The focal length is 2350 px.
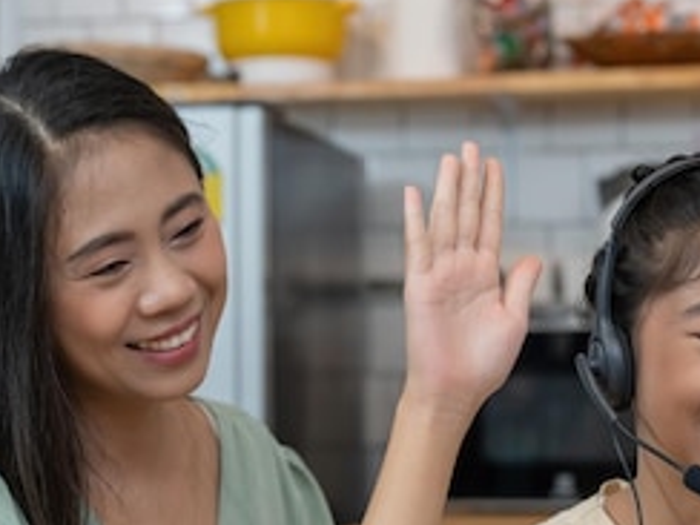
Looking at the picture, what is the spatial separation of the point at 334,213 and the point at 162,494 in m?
2.18

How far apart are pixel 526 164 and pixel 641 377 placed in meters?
2.58

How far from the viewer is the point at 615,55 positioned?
4.07 meters

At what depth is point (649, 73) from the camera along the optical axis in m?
4.04

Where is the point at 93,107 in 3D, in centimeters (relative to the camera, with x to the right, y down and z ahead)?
(-21, -13, 193)

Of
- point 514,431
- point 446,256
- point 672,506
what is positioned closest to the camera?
point 446,256

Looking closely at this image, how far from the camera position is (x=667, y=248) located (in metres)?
1.80

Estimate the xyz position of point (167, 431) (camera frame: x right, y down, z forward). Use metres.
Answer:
(-0.16, 0.15, 2.08)

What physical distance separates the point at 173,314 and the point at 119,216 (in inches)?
3.5

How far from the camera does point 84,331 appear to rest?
1900mm

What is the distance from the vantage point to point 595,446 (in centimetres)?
398

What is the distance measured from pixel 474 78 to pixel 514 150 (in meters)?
0.28

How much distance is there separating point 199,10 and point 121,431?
7.99 feet

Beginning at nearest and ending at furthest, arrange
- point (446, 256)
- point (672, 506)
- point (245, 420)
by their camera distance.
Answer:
point (446, 256) < point (672, 506) < point (245, 420)

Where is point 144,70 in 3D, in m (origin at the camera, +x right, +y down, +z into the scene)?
(-0.36, -0.34, 4.23)

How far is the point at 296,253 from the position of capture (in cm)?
400

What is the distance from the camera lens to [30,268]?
6.20ft

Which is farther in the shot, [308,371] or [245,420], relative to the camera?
[308,371]

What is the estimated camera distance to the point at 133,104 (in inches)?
77.3

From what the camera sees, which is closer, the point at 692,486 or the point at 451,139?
the point at 692,486

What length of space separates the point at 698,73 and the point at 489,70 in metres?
0.41

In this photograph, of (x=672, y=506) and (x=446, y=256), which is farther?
(x=672, y=506)

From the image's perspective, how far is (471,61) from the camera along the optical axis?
4307mm
